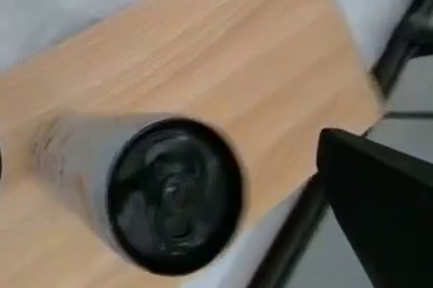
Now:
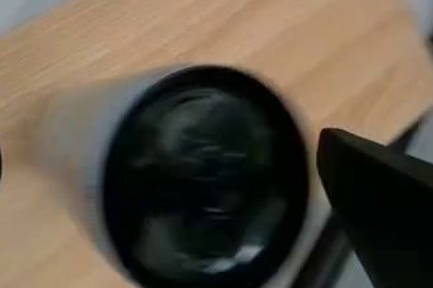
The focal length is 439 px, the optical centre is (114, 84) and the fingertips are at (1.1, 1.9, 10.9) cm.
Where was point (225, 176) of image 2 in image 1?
[186, 189]
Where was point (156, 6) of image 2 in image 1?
[140, 44]
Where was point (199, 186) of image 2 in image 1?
[169, 195]
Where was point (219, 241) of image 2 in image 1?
[181, 232]
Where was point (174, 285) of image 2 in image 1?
[156, 261]
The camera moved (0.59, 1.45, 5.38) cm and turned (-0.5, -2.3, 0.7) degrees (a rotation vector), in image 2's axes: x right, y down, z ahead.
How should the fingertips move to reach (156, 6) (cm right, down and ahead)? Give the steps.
Match in image 1: (140, 44)
Lens distortion: small
Corrected for the turn = (140, 44) rotated by (0.5, 2.3, -0.7) degrees = (157, 40)
Disparity in y = 40 − 6 = 34 px
Pixels from centre = 40 − 84 = -44 px
Depth = (focal length × move down − pixels from centre × move ahead) ÷ disparity = (439 × 1.45 − (-44) × 5.38) ÷ 34 = (636.55 − (-236.72)) ÷ 34 = 873.27 ÷ 34 = 25.7 cm
Right of the camera = (x − centre x) × depth ÷ focal length = (156 − 114) × 25.7 ÷ 439 = 2.5 cm
Down from the camera = (y − centre y) × depth ÷ focal length = (6 − 84) × 25.7 ÷ 439 = -4.6 cm
Offset = (right, down, depth) − fingertips = (2.5, -4.6, 25.7) − (1.1, 1.9, 10.9) = (1.4, -6.5, 14.8) cm
Between the fingers? no
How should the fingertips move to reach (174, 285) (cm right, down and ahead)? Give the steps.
Match in image 1: (156, 261)
Lens distortion: small
Corrected for the turn = (156, 261) rotated by (0.5, 2.3, -0.7) degrees = (176, 257)
Disparity in y = 257 − 285 = -28 px
Pixels from centre = 257 − 84 = 173 px
Depth = (focal length × move down − pixels from centre × move ahead) ÷ disparity = (439 × 1.45 − 173 × 5.38) ÷ (-28) = (636.55 − 930.74) ÷ (-28) = -294.19 ÷ (-28) = 10.5 cm
Right of the camera = (x − centre x) × depth ÷ focal length = (174 − 114) × 10.5 ÷ 439 = 1.4 cm
Down from the camera = (y − centre y) × depth ÷ focal length = (285 − 84) × 10.5 ÷ 439 = 4.8 cm
Offset = (right, down, depth) − fingertips = (1.4, 4.8, 10.5) − (1.1, 1.9, 10.9) = (0.3, 2.9, -0.4) cm
Between the fingers? no
